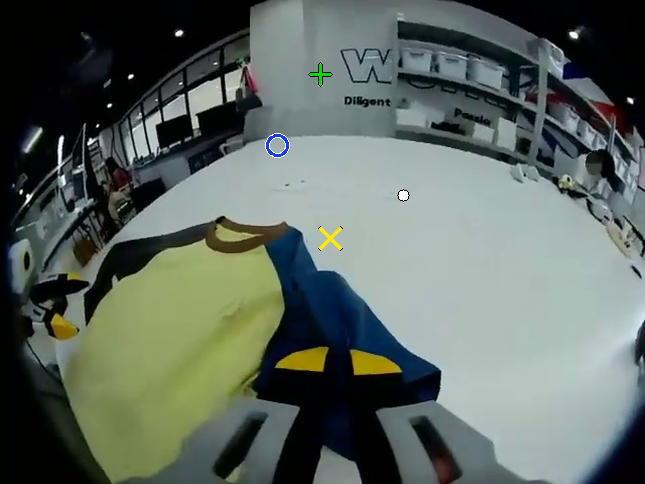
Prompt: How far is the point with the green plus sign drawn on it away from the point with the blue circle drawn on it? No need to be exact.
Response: 197 cm

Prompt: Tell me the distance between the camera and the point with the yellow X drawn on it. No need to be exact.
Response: 27 cm

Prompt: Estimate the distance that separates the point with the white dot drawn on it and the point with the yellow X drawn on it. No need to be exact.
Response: 18 cm

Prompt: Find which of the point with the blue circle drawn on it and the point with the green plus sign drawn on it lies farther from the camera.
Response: The point with the green plus sign drawn on it

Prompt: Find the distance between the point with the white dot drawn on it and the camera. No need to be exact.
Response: 37 cm

